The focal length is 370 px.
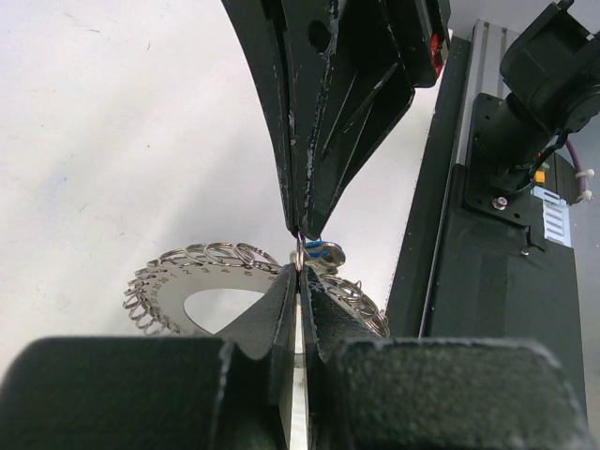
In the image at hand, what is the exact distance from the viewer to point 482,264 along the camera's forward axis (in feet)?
1.107

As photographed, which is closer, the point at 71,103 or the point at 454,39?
the point at 71,103

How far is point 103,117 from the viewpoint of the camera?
0.361 metres

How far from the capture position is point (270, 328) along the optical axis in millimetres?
84

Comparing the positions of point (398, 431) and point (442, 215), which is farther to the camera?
point (442, 215)

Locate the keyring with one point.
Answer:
[164, 289]

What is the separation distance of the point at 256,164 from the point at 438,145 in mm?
215

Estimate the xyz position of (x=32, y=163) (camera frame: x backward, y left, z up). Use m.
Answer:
(-0.320, 0.238, 0.059)

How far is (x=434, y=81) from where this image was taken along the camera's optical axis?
0.157 metres

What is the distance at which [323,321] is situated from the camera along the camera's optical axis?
8.9 centimetres

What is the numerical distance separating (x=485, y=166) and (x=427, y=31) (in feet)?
0.978

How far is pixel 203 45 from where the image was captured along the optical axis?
44.7 centimetres

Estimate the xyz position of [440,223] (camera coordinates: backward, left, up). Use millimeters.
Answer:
(-367, -138, 7)

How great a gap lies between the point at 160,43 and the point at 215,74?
8.4 centimetres

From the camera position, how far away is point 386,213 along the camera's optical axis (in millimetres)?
355

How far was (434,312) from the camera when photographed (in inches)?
12.07

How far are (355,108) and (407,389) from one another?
5.17 inches

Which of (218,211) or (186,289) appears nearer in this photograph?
(186,289)

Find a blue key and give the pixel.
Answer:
(316, 250)
